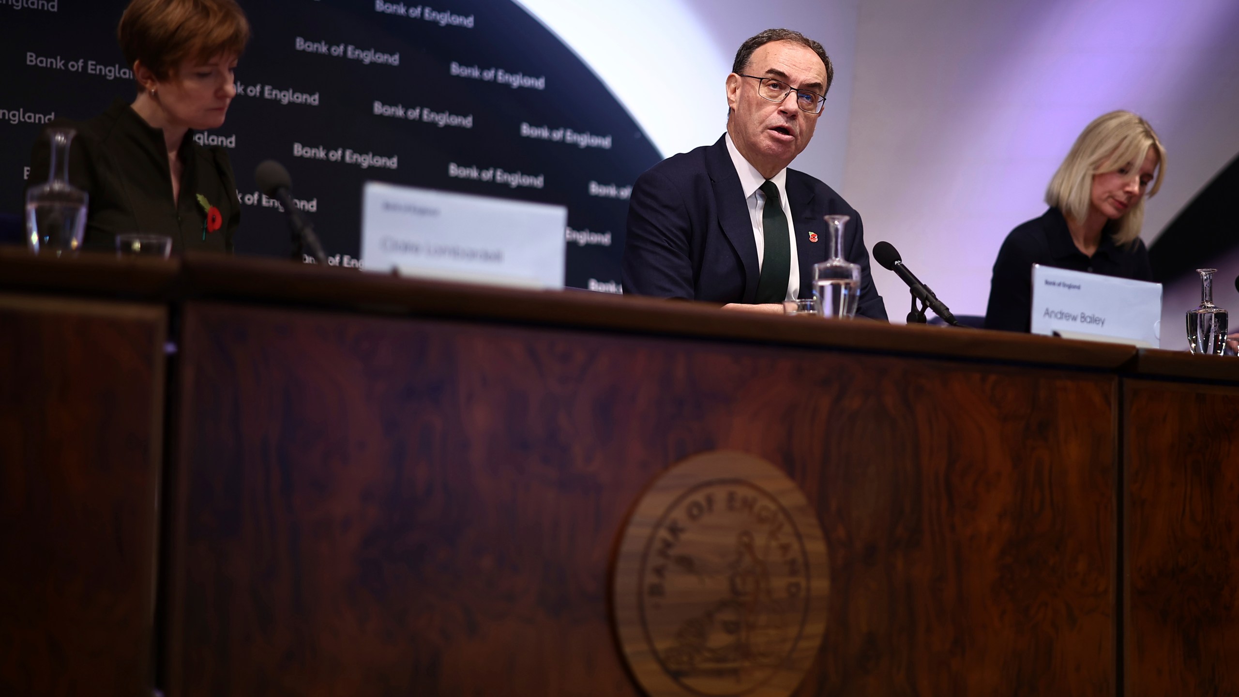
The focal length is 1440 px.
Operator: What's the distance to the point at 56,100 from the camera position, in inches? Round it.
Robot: 119 in.
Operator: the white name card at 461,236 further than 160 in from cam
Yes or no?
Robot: No.
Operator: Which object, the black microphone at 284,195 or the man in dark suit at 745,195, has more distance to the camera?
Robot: The man in dark suit.
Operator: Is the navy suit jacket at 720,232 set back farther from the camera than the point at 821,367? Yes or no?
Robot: Yes.
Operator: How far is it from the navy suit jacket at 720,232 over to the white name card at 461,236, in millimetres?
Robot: 1007 mm.
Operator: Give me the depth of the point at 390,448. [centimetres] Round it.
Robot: 172 cm.
